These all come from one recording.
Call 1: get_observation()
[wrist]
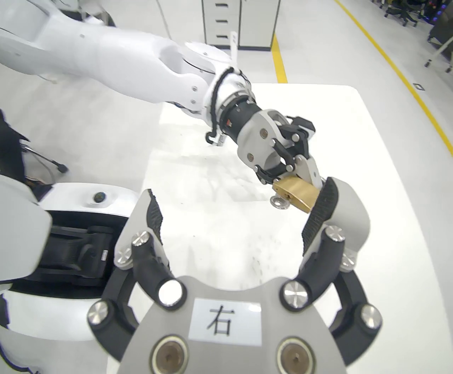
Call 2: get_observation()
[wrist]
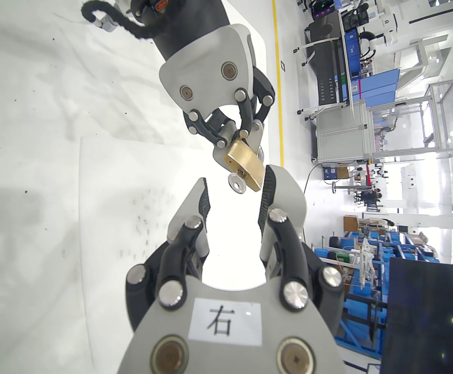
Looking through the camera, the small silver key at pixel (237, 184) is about 14.8 cm away.
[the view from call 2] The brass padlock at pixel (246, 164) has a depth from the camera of 14.9 cm.
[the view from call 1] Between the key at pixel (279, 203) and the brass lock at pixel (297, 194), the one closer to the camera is the brass lock.
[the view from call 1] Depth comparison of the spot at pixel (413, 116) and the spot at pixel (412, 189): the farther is the spot at pixel (413, 116).
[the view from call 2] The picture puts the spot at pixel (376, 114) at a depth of 273.0 cm.
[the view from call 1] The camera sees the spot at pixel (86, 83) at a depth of 174.2 cm.
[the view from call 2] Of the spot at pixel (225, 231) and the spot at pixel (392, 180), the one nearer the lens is the spot at pixel (225, 231).
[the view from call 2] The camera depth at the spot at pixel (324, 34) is 307.4 cm.
